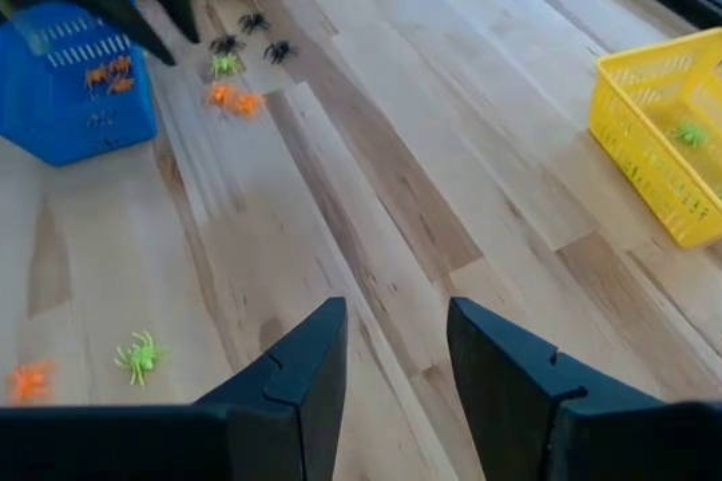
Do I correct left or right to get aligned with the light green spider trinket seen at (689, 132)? Right, no doubt.
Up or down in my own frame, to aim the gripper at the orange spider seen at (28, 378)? In the gripper's frame, pointing straight at the orange spider seen at (28, 378) requires the gripper to move down.
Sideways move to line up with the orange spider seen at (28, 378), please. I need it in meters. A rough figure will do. 0.22m left to line up with the orange spider seen at (28, 378).
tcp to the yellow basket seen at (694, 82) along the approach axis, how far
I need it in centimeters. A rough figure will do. Around 27cm to go.
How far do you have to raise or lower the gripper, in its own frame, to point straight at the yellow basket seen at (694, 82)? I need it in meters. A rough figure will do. The up/down move of the end effector in its own frame that lines it up with the yellow basket seen at (694, 82) is 0.05m up.
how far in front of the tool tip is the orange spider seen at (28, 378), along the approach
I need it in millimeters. About 127mm, forward only.
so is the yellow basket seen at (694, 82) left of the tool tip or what no
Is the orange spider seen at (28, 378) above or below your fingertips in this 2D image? The orange spider seen at (28, 378) appears below the fingertips in the 2D image.
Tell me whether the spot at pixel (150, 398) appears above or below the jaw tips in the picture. The spot at pixel (150, 398) appears below the jaw tips in the picture.
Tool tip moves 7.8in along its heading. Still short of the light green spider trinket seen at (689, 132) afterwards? yes
